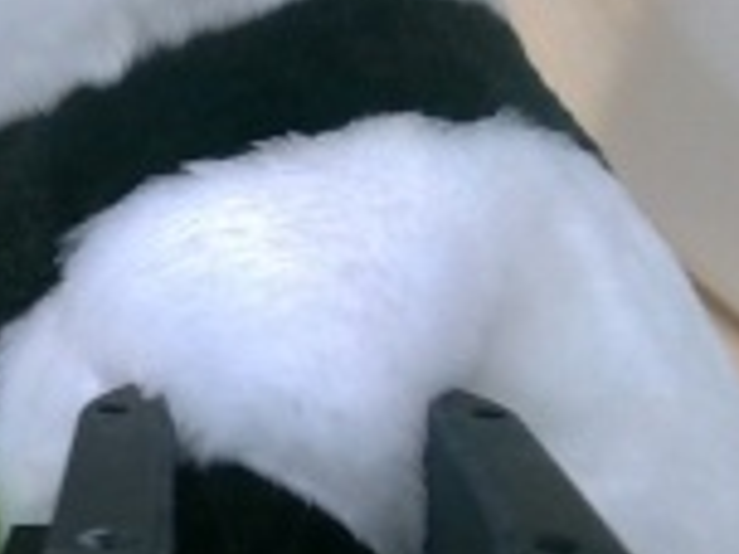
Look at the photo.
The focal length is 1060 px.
Relative to the camera, the point at (410, 328) sits at a depth of 11.7 centimetres.
Straight-line distance, the point at (328, 323) to the point at (410, 328): 1.0 centimetres.
Along the camera's viewing axis, the point at (187, 167) is 13.8 centimetres out.
For the point at (26, 410) versus the point at (396, 449), the deeper object is the point at (26, 410).
Along the camera's viewing axis, the point at (235, 123) is 14.1 centimetres out.
The point at (639, 405) is at a depth of 13.2 centimetres.
